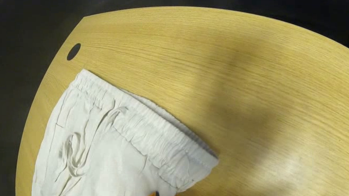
Query: Measure the straight-line distance from the point at (228, 2) to the white trousers located at (101, 161). Give it in mm. No need to be exact.
Result: Best guess: 736mm.
Query: Now find how far the point at (68, 112) is from the point at (60, 147). Give it in mm. No need to be exact.
Result: It's about 72mm.
Query: From the viewpoint of this shot, is the point at (277, 102) under 58mm away? Write 1 for yes and 0 for no.
Result: 0
Query: Okay, the point at (68, 112) versus the point at (135, 141): which one's closer to the camera?
Result: The point at (135, 141) is nearer.
Query: What's the camera depth reading for the white trousers located at (101, 161), in mm? No need to be exact.
Result: About 184mm.
Query: distance from camera to the point at (152, 123), in mm? No need to be exact.
Result: It's 178mm away.
Query: What's the range from the camera to the point at (60, 147), in mm? No need to be exact.
Result: Maybe 233mm.
Query: Which is farther away in this picture, the point at (228, 2) or the point at (213, 52)?
Result: Looks like the point at (228, 2).
